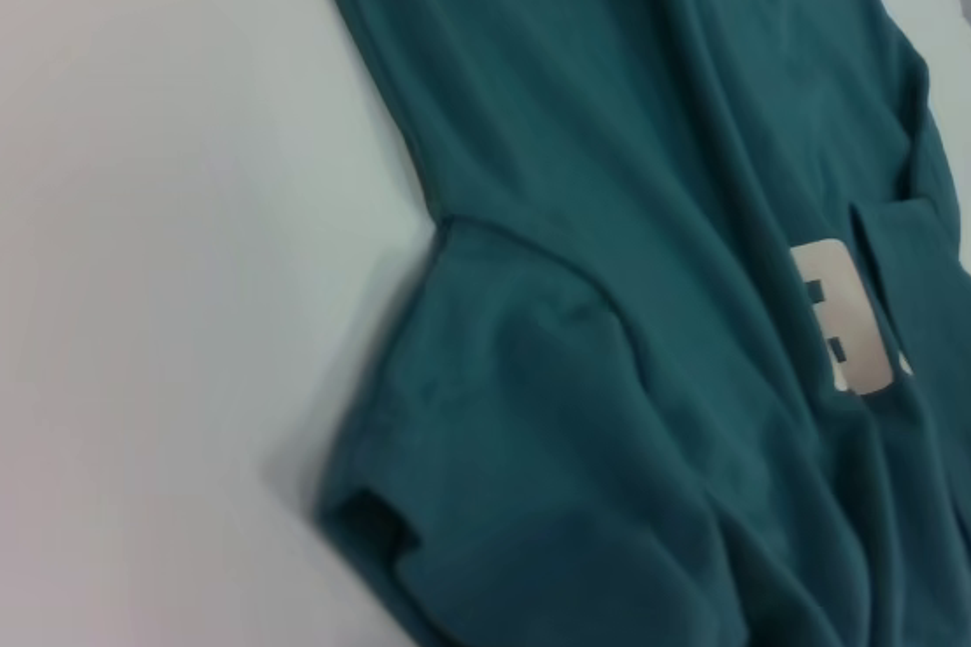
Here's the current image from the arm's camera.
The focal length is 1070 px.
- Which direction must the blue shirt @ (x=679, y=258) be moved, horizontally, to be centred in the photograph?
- left
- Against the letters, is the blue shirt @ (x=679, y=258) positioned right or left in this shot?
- left
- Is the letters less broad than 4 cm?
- yes
